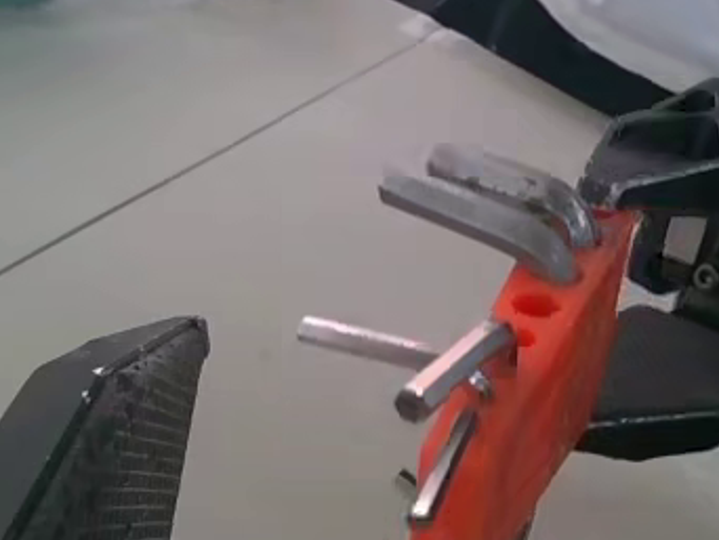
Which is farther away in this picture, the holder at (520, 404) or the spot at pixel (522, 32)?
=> The spot at pixel (522, 32) is more distant.
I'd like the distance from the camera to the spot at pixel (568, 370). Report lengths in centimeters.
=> Roughly 10.4 centimetres from the viewpoint.
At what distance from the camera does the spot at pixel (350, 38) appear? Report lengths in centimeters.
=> Around 65.0 centimetres.
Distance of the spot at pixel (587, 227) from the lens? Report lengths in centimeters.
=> 10.6 centimetres.
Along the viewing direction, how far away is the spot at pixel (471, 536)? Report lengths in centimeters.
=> Close to 8.1 centimetres.
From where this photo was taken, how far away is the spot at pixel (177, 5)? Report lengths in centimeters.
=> The camera is 56.3 centimetres from the spot at pixel (177, 5).
